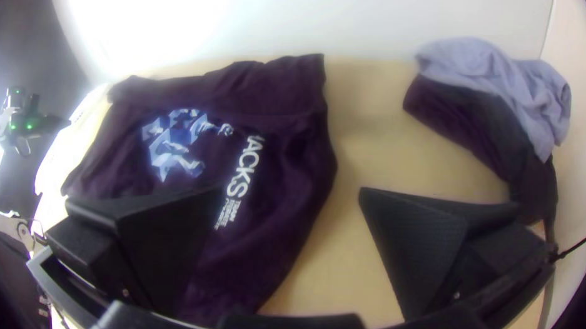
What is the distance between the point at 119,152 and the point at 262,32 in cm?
46.6

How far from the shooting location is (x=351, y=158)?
0.272 metres

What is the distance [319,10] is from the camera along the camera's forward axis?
0.413 metres

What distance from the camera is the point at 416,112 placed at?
28.2 cm

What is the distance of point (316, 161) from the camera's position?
0.839 ft

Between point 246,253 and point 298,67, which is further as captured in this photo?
point 298,67

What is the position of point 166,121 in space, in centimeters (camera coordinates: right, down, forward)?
(-25.3, -7.9, 36.8)

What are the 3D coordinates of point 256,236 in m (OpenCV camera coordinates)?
(-0.037, 0.074, 0.207)

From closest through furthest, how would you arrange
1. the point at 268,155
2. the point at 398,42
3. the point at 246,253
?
the point at 246,253
the point at 268,155
the point at 398,42

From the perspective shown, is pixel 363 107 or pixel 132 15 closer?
pixel 363 107

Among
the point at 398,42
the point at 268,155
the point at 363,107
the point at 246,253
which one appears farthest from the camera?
the point at 398,42

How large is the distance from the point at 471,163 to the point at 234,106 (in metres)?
0.373

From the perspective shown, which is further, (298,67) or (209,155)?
(298,67)

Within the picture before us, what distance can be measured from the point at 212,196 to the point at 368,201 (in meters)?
0.073

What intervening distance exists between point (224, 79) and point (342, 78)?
0.221 metres

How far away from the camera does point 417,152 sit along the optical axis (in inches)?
10.20

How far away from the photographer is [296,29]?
47.2 centimetres

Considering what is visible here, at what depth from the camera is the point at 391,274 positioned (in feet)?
0.256

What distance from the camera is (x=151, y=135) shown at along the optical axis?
1.152ft

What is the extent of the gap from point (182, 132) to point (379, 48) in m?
0.488

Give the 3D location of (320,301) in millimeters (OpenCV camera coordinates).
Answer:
(27, 140, 184)

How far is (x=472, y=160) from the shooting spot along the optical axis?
9.14 inches

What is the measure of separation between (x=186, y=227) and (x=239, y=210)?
16.4 centimetres
